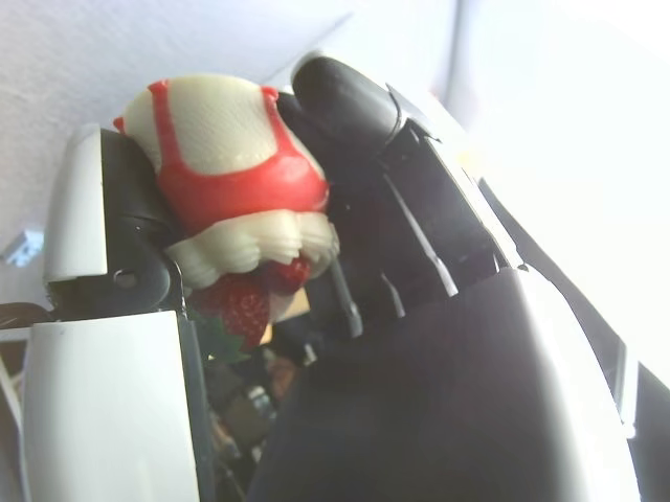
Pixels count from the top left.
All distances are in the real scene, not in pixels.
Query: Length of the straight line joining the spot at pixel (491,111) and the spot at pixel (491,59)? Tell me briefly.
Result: Looks like 74 mm.
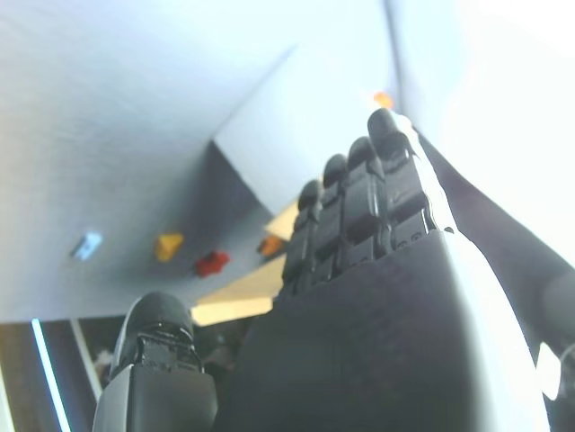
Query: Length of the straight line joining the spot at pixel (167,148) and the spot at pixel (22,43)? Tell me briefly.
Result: Looks like 139 mm.
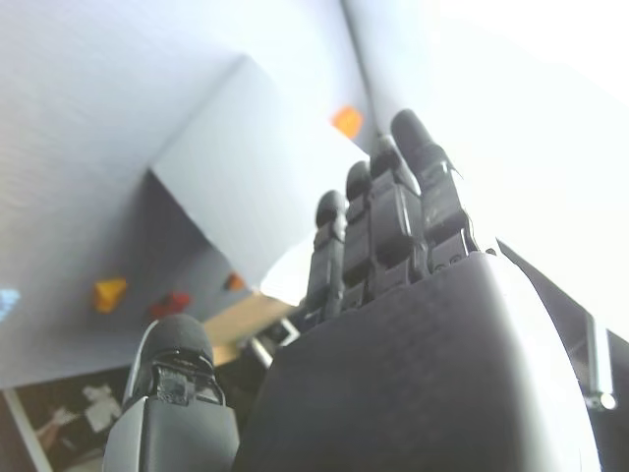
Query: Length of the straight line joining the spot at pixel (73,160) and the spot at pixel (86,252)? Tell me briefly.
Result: Looks like 114 mm.
